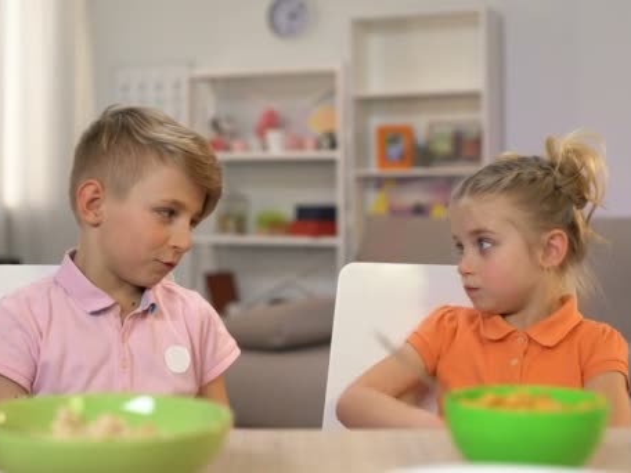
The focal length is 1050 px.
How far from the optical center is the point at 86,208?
1.46 metres

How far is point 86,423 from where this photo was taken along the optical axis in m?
0.77

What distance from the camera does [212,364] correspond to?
1.48 meters

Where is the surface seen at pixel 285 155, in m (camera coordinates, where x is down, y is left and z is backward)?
(-0.39, 0.14, -5.10)

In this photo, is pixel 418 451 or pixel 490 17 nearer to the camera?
pixel 418 451

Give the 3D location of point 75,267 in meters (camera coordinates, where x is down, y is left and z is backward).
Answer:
(0.04, 0.32, -1.40)

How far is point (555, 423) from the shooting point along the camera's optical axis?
2.35ft

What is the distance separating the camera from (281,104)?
5388mm

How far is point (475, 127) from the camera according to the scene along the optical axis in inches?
195

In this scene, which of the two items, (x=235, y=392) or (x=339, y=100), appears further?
(x=339, y=100)

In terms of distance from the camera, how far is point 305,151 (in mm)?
5055

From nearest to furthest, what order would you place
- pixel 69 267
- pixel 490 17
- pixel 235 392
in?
pixel 69 267, pixel 235 392, pixel 490 17

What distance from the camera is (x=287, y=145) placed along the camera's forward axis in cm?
517

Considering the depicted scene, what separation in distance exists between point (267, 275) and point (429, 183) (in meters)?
0.98

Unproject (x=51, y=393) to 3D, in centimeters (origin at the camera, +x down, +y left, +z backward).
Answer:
(20, 34, -134)

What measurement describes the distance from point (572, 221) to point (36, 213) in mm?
3871

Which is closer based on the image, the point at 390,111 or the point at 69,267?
the point at 69,267

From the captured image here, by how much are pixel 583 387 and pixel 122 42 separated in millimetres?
4617

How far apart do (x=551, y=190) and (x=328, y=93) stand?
3.81 metres

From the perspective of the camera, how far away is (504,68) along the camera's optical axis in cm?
497

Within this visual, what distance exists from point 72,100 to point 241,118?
86 cm

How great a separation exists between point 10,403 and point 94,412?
0.06 m

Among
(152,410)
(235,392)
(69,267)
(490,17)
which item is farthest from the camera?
(490,17)
